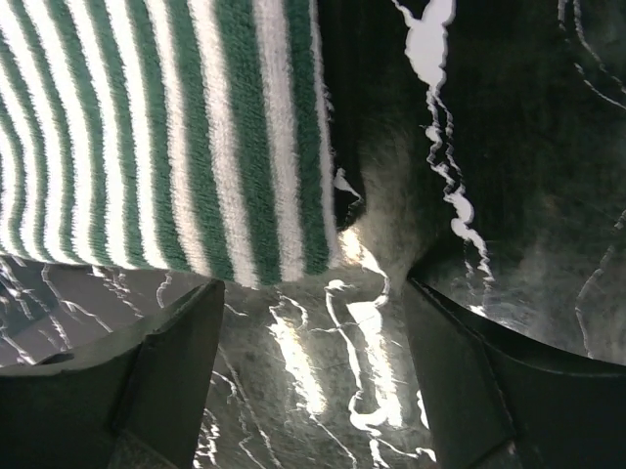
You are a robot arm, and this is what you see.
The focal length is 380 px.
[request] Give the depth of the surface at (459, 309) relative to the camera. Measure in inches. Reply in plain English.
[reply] In this image, the depth of the surface at (459, 309) is roughly 4.3 in.
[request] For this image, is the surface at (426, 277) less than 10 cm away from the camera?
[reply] no
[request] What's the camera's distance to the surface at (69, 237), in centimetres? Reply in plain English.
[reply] The camera is separated from the surface at (69, 237) by 14.7 cm.
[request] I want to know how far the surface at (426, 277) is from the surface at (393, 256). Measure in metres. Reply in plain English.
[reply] The distance from the surface at (426, 277) to the surface at (393, 256) is 0.015 m.
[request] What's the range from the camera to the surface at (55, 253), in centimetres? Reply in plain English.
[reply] The distance from the camera to the surface at (55, 253) is 15.3 cm.
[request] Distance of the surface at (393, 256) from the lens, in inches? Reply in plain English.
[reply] Looking through the camera, the surface at (393, 256) is about 5.8 in away.
